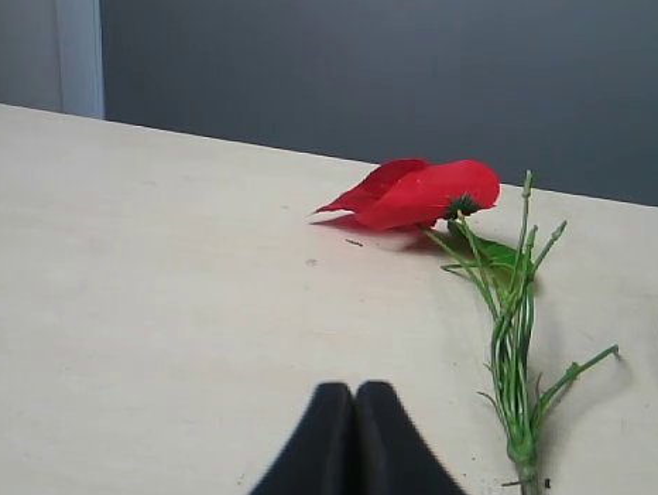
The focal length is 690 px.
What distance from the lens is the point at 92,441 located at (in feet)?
1.168

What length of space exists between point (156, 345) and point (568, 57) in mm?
870

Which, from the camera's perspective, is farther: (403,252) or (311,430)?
(403,252)

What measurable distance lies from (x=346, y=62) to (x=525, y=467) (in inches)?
33.38

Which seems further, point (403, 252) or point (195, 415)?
point (403, 252)

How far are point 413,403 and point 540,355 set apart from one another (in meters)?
0.121

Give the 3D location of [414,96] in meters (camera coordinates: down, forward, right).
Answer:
(-0.243, 1.123, 0.138)

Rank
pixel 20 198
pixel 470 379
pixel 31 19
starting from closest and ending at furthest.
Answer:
pixel 470 379
pixel 20 198
pixel 31 19

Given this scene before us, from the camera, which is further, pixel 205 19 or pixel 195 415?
pixel 205 19

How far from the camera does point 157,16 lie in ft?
3.574

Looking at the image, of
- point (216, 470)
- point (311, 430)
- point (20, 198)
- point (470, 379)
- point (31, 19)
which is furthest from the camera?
point (31, 19)

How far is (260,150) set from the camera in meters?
0.717

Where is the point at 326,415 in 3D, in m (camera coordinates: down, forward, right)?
(0.025, 0.104, 0.000)

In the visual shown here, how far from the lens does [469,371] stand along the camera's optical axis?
0.447 m

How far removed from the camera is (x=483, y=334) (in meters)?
0.484

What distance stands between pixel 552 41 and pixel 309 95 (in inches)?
15.20

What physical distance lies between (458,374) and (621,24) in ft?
2.622

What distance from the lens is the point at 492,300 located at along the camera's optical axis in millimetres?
506

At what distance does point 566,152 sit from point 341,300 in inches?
30.45

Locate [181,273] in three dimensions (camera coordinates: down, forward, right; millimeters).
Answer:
(19, 503, -106)

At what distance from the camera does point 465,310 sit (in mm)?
507

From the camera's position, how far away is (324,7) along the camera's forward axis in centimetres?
106.6

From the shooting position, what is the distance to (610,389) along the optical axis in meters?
0.449
